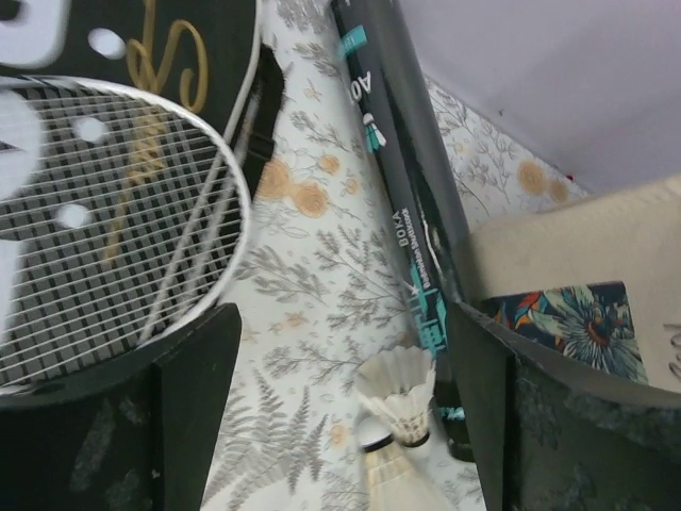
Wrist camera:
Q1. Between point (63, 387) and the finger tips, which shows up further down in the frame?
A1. point (63, 387)

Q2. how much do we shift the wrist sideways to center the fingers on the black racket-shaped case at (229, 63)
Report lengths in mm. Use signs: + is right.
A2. -87

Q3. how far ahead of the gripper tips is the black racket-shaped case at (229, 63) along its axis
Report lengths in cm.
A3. 24.2

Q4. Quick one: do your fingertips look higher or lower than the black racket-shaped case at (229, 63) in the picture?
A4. lower

